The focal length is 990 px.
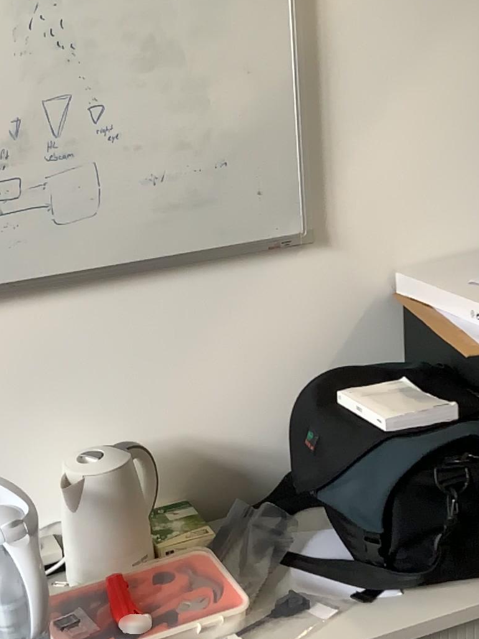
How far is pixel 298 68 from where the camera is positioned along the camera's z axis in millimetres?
1605

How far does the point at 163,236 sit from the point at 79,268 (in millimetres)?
143

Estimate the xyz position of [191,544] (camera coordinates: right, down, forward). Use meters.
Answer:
(-0.08, 0.36, 1.58)

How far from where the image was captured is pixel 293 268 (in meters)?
1.70

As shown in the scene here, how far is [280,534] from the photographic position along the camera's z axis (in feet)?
5.40

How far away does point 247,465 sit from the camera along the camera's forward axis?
1760 mm

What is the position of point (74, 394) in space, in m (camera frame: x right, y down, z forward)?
(-0.27, 0.12, 1.60)

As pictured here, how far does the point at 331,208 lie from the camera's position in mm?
1690

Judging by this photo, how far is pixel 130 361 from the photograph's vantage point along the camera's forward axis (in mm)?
1623

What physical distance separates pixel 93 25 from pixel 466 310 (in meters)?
0.72

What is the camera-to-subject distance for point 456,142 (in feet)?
5.81

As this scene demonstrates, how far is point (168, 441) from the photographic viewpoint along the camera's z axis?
5.54 ft

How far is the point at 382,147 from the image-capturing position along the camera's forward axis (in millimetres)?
1710

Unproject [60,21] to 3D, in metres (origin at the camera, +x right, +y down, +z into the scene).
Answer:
(-0.26, -0.43, 1.43)
